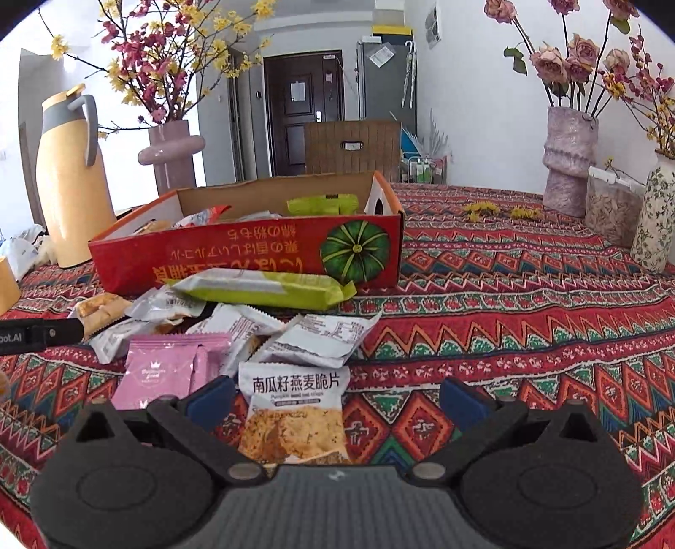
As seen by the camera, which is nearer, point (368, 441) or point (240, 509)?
point (240, 509)

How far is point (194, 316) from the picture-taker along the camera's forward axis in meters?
0.225

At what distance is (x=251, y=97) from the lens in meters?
3.327

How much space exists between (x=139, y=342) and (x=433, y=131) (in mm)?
2492

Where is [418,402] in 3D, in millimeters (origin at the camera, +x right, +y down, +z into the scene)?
(46, 55, 168)

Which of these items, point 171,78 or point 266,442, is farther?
point 171,78

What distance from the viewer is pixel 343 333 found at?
7.49 inches

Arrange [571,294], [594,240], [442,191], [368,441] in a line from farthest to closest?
[442,191] → [594,240] → [571,294] → [368,441]

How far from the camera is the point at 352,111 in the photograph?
3926 mm

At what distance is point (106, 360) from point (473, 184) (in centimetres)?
164.6

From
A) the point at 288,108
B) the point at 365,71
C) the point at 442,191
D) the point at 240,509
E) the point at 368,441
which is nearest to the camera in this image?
the point at 240,509

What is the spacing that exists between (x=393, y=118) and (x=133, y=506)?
3232 mm

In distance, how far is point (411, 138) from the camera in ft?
7.100

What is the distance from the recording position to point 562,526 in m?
0.032

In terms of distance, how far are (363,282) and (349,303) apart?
2.6 centimetres

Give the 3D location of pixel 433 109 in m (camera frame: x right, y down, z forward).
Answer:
(0.728, -1.493, 1.983)

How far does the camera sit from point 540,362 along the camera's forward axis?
0.605 feet

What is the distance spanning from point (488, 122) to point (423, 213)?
110.0 cm

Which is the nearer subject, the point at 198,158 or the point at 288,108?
the point at 198,158

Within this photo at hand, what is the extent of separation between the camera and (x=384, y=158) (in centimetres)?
113.7

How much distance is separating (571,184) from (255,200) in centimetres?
62.9

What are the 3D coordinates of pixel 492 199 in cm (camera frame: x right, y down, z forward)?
(32.9, -22.3, 58.4)

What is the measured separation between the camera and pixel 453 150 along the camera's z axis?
168.0 centimetres
